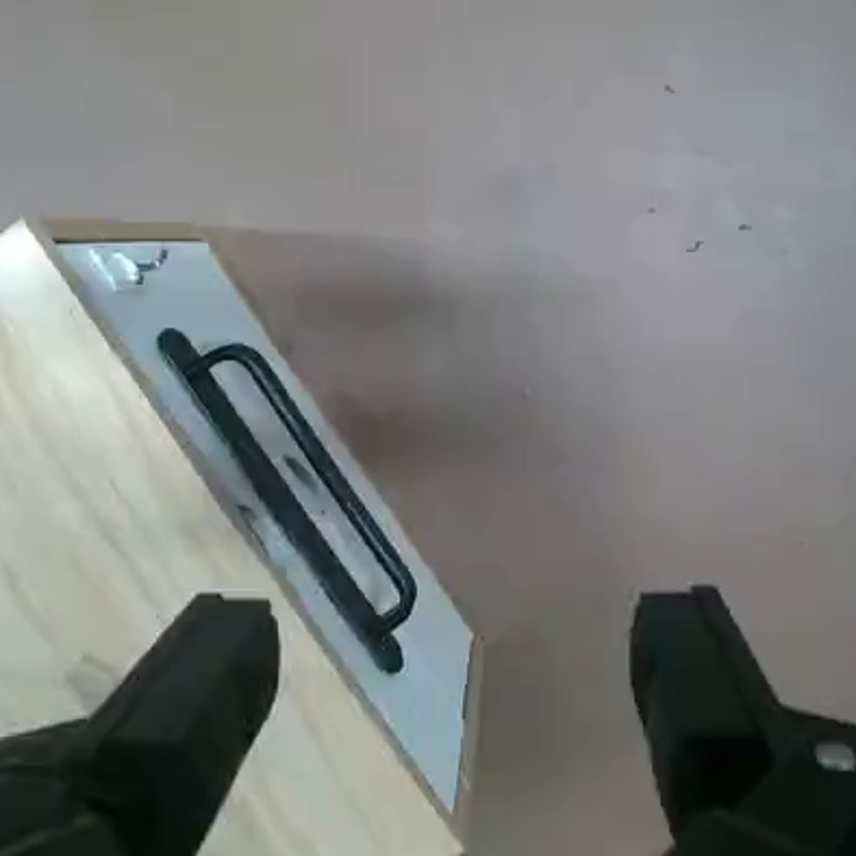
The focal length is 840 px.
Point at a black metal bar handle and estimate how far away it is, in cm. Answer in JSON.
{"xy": [370, 624], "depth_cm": 41.9}
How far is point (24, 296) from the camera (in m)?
0.352
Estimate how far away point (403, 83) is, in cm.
54.2
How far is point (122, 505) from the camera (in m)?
0.362
